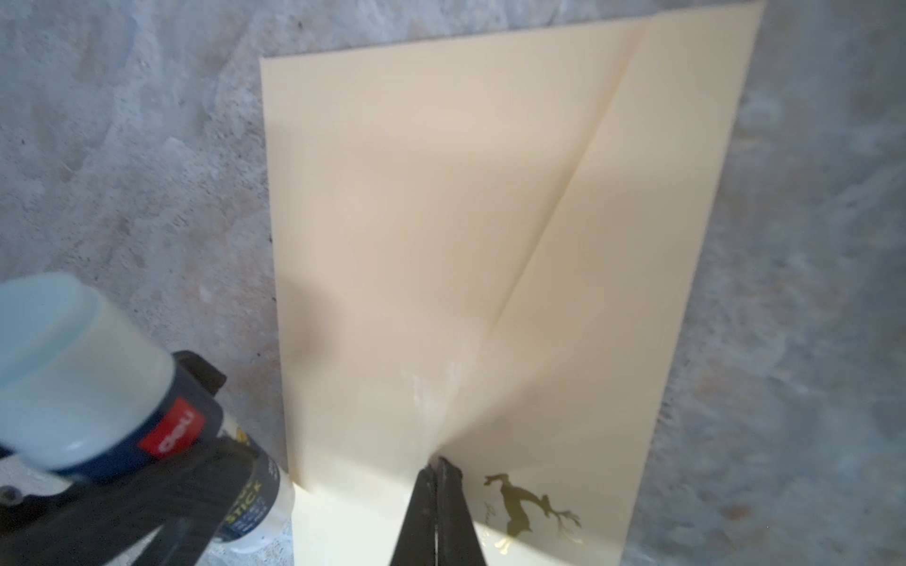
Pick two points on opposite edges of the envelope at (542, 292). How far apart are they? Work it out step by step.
True size ~ 11.3 cm
Edge pixels: (277, 310), (690, 282)
Apparent size = sqrt((690 - 277)**2 + (310 - 282)**2) = 414 px
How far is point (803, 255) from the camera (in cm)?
6.1
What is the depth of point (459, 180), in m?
0.078
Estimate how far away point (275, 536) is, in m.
0.104
